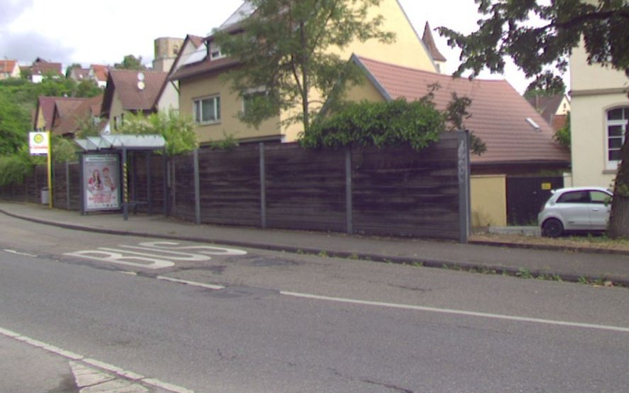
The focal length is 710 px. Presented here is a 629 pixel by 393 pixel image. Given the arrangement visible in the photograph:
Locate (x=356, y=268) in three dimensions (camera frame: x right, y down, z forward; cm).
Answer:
(69, 114, 1153)

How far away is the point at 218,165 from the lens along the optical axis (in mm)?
19058

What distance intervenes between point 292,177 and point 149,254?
12.5ft

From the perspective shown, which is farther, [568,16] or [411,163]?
[568,16]

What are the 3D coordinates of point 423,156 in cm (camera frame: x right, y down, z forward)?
(215, -76, 1382)

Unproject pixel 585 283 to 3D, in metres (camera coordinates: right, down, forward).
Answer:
(3.55, 1.11, 9.18)

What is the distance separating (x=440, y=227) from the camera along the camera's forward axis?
13577 mm

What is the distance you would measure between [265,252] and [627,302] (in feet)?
24.9

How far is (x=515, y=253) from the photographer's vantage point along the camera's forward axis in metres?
11.7

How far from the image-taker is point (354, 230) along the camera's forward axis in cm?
1527

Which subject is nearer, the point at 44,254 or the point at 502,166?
the point at 44,254

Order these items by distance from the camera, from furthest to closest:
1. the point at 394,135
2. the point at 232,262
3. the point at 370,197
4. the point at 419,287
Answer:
the point at 370,197, the point at 394,135, the point at 232,262, the point at 419,287

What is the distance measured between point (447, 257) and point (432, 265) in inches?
20.3

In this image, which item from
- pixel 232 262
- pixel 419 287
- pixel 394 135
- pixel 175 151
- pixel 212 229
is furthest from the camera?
pixel 175 151

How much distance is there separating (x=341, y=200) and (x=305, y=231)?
142 cm

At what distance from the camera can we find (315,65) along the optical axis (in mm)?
15734

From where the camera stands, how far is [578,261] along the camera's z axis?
10609 mm

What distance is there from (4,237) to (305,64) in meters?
10.7

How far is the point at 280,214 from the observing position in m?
17.1

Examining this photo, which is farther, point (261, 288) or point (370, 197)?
point (370, 197)

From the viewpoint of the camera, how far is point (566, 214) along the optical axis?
73.1 ft

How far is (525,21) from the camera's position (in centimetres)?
1516

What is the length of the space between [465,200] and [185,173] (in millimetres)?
10409
